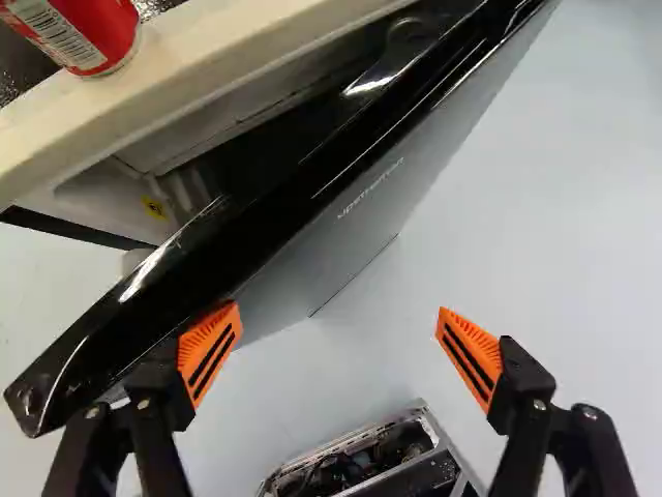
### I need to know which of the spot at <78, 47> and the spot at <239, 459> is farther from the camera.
spot at <239, 459>

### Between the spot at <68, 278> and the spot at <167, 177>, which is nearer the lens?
spot at <167, 177>

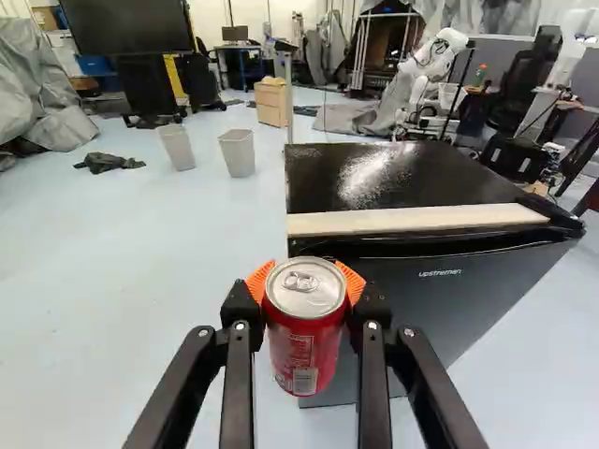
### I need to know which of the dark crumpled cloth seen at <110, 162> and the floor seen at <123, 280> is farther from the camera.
dark crumpled cloth

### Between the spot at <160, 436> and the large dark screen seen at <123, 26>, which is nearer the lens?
spot at <160, 436>

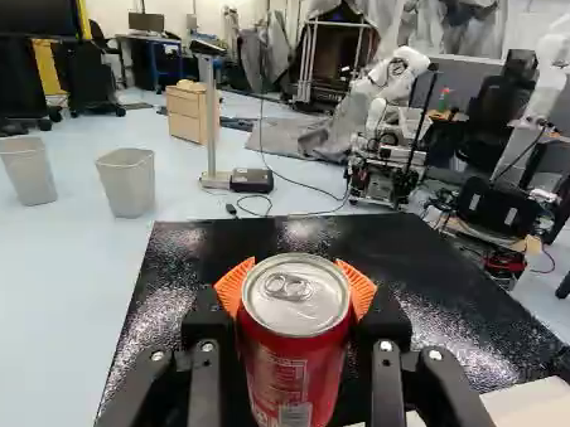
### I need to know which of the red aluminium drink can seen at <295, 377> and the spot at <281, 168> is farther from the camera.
spot at <281, 168>

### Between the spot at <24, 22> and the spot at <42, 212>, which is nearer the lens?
spot at <42, 212>

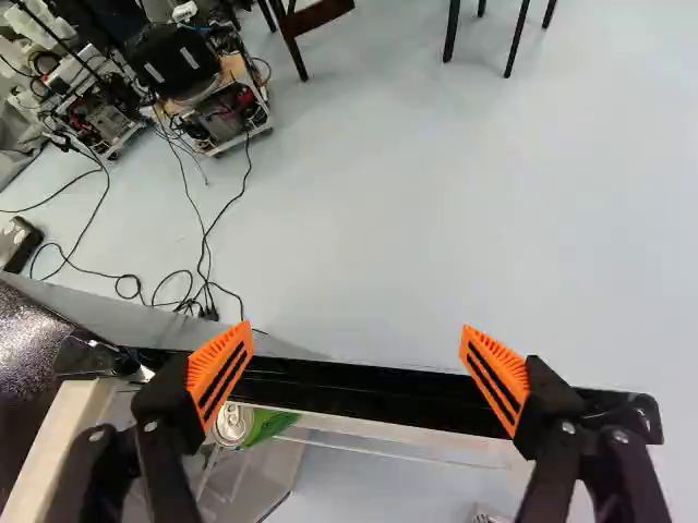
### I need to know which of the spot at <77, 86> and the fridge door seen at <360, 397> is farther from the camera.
spot at <77, 86>

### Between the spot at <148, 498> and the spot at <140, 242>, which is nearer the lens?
spot at <148, 498>

